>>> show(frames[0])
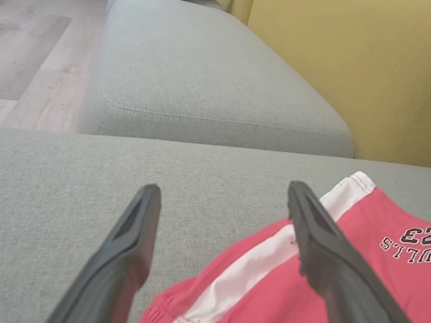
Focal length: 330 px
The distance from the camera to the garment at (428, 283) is 23.8 cm.
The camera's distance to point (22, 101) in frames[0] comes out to 112.5 cm.
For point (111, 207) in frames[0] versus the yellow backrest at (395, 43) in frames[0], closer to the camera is point (111, 207) in frames[0].
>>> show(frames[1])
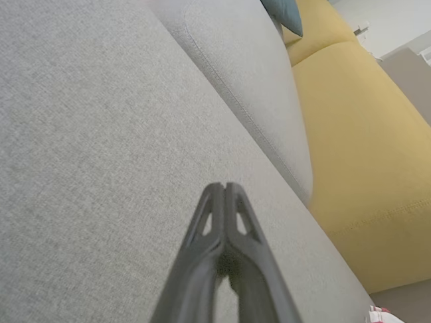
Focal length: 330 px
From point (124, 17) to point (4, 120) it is 19.8 cm.
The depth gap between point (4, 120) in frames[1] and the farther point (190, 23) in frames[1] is 45.2 cm.
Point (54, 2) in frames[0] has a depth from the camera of 235.0 cm.
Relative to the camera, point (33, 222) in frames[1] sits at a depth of 15.8 cm.
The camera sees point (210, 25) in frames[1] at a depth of 66.3 cm.
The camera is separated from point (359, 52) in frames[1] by 144.6 cm.
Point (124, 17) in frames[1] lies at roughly 32.3 cm from the camera.
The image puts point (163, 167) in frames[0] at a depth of 36.5 cm.
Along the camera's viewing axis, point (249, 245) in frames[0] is 24.4 cm out.
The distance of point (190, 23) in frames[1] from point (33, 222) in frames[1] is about 54.9 cm.
